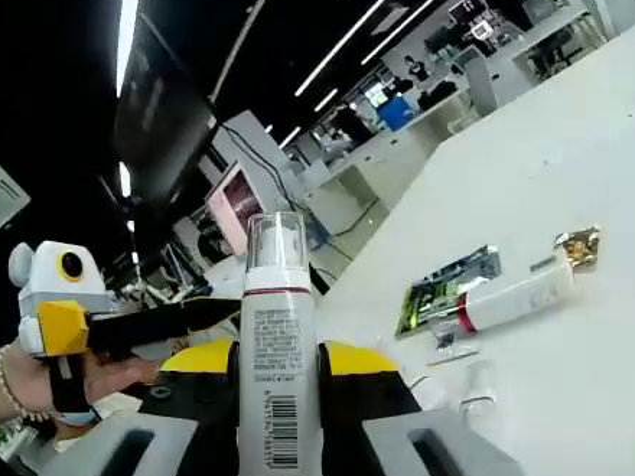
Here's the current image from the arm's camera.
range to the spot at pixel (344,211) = 393.5 centimeters
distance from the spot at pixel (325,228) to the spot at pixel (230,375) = 412.0 centimeters
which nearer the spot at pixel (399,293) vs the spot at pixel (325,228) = The spot at pixel (399,293)
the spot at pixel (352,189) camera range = 399.9 centimeters
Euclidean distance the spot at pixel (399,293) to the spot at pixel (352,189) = 360.4 centimeters
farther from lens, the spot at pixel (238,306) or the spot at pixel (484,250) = The spot at pixel (484,250)
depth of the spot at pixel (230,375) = 8.5 centimeters
